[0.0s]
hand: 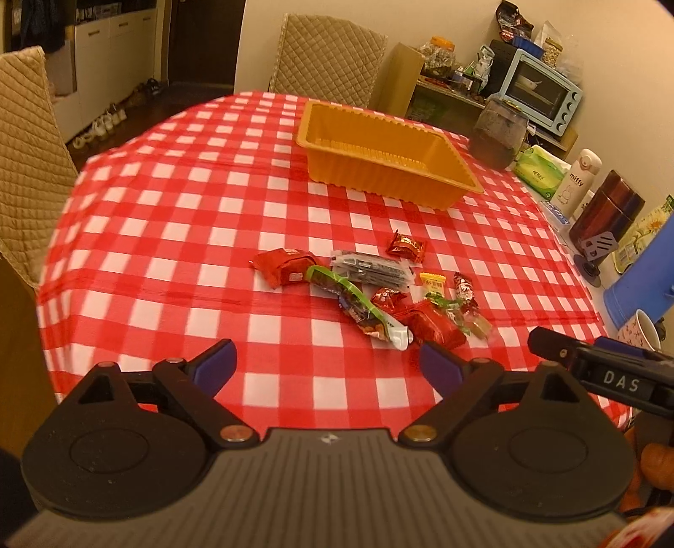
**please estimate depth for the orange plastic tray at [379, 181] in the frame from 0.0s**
42.0 cm

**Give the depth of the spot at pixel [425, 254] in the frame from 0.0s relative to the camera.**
38.6 cm

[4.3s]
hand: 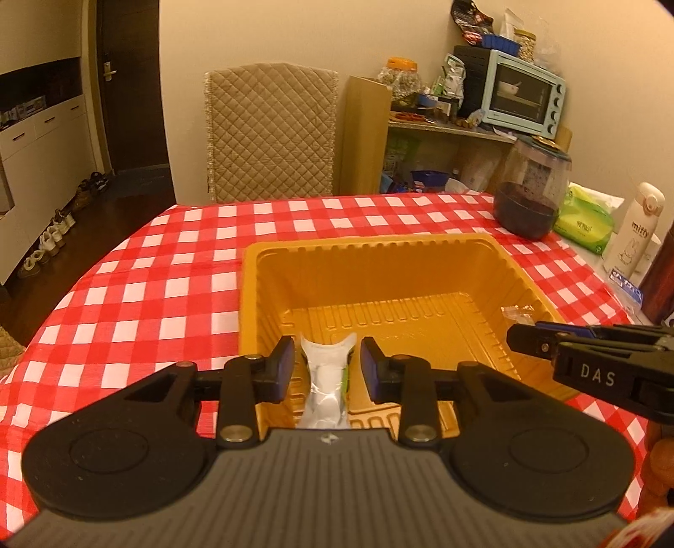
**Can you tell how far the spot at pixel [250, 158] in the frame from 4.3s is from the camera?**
97.4 cm

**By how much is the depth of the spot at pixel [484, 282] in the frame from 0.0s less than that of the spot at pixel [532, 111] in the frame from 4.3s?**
60.8 cm

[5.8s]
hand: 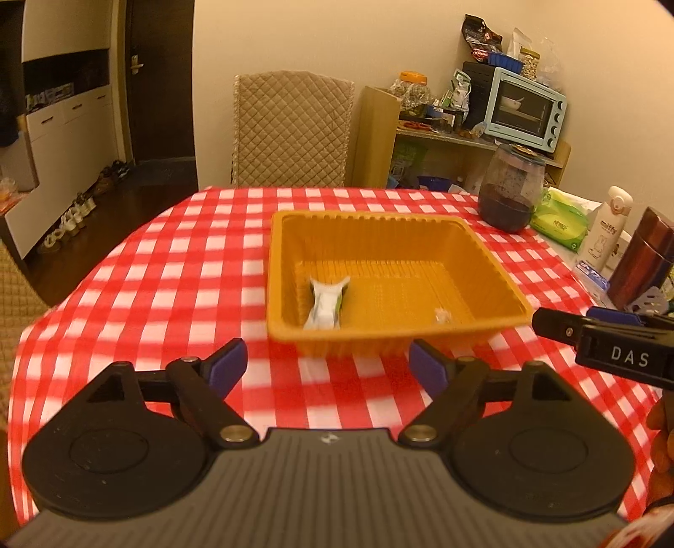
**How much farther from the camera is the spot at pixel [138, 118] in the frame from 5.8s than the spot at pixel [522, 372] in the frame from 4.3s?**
214.4 cm

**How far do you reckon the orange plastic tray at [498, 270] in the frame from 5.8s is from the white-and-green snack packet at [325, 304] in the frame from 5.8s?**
21.0 cm

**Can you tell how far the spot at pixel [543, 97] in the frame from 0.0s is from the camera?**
106.6 cm

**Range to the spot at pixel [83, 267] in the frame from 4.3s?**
146.0 cm

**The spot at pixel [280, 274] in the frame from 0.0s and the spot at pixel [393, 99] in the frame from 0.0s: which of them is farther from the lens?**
the spot at pixel [393, 99] in the frame from 0.0s

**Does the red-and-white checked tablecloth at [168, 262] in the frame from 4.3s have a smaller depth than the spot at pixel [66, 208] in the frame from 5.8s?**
yes

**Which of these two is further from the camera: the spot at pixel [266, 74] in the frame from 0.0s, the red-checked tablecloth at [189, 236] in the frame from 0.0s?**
the spot at pixel [266, 74] in the frame from 0.0s

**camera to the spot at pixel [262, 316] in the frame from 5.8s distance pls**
33.5 cm

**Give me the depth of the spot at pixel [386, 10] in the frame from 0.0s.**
106.2 cm

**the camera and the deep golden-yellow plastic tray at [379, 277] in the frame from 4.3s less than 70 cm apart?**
yes

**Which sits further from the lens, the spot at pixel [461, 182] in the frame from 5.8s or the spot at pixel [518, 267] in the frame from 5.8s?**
the spot at pixel [461, 182] in the frame from 5.8s

